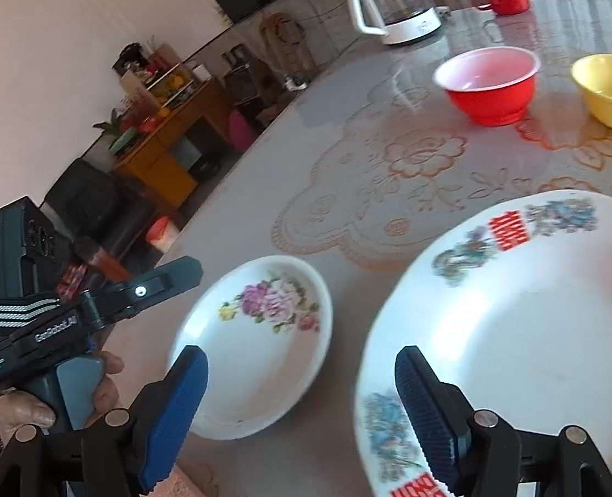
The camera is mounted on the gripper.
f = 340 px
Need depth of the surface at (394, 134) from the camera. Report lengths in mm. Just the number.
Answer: 365
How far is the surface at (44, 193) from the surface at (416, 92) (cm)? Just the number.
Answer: 324.3
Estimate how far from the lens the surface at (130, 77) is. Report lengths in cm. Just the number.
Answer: 261.9
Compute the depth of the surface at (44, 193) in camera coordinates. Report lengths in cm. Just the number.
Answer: 239.2
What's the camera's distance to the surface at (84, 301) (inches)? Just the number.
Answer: 5.7
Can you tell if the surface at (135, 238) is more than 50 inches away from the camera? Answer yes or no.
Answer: yes
